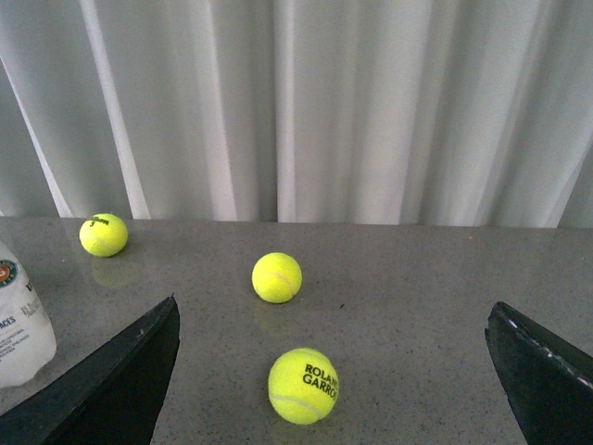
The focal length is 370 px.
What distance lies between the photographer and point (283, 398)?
33.2 centimetres

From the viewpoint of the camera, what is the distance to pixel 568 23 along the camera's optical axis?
549mm

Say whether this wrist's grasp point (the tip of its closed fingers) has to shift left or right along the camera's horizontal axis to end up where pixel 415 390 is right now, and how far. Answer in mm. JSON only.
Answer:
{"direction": "right", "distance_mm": 119}

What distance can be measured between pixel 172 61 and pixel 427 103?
42.0 centimetres

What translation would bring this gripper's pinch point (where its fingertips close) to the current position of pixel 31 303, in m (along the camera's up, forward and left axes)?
(-0.048, 0.236, 0.253)

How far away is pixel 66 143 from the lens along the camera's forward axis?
2.118 feet

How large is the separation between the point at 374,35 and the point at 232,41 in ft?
0.70

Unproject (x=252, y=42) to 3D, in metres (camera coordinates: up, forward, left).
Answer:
(0.288, 0.572, 0.069)

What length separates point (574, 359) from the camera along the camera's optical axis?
0.07 meters

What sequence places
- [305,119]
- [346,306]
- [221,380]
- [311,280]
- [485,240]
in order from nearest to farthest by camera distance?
[221,380] < [346,306] < [311,280] < [305,119] < [485,240]

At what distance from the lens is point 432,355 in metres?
0.43

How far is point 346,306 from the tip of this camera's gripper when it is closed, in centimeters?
41.8

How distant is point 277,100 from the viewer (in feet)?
1.96

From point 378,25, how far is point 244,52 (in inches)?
8.12

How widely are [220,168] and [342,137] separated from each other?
0.734 feet

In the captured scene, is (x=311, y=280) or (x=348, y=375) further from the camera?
(x=311, y=280)

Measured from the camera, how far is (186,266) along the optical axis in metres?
0.58

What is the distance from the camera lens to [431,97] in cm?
61.3

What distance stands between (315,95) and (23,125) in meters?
0.51

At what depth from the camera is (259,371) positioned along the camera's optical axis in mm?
411

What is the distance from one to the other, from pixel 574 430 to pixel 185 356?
0.42m

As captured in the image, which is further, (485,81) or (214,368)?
(485,81)

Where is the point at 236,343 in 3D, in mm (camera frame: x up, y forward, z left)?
(-141, 445, 73)

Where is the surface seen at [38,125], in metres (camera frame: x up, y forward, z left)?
(0.169, 0.608, 0.430)

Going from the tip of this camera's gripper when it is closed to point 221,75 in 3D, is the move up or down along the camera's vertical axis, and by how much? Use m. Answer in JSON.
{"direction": "up", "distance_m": 0.253}

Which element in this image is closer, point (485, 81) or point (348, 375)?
point (348, 375)

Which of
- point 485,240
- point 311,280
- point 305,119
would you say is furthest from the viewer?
point 485,240
